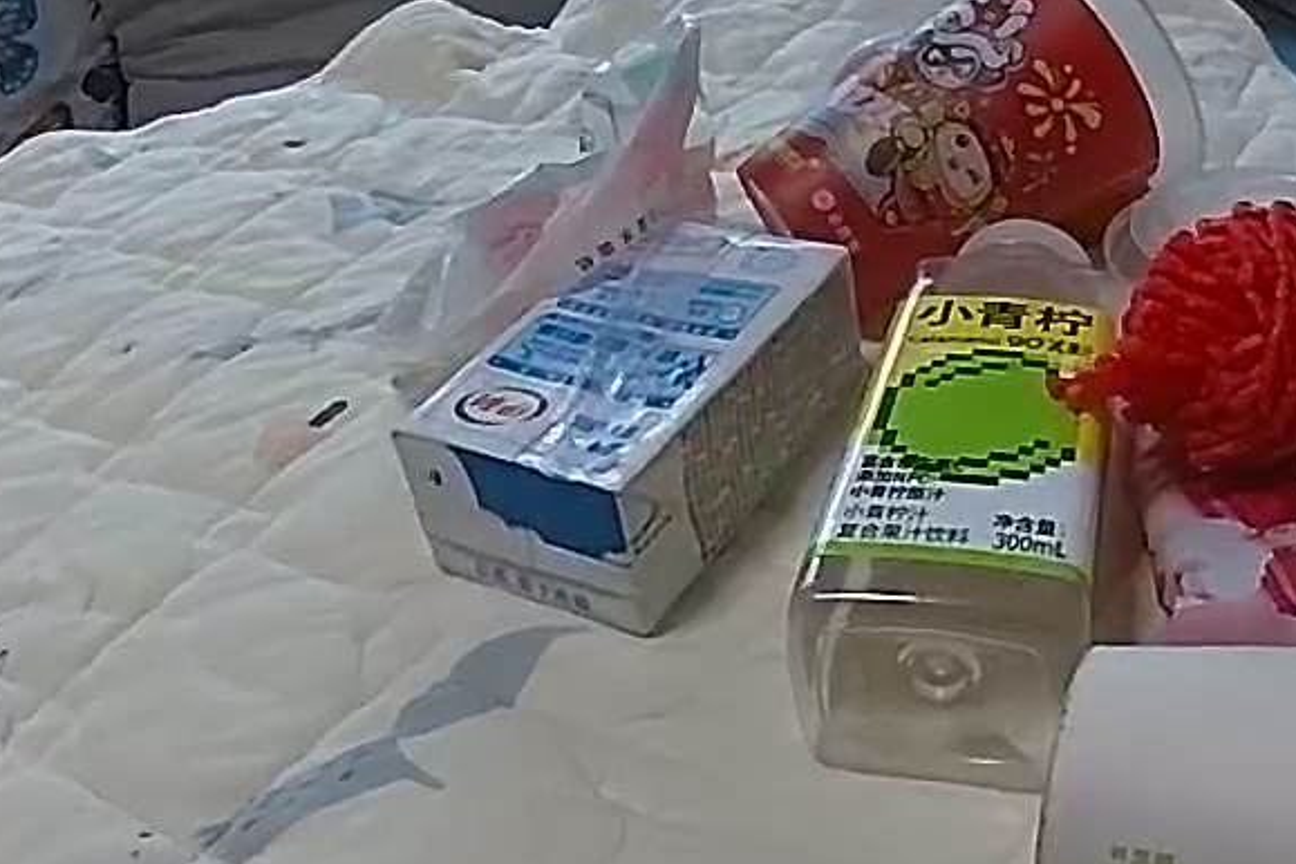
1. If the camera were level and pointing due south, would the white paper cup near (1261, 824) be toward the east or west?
west
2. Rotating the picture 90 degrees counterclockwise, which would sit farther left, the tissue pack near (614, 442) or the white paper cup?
the tissue pack
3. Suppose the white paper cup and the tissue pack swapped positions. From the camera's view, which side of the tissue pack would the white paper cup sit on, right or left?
left
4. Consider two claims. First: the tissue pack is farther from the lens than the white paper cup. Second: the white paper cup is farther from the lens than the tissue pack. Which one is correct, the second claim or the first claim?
the first claim
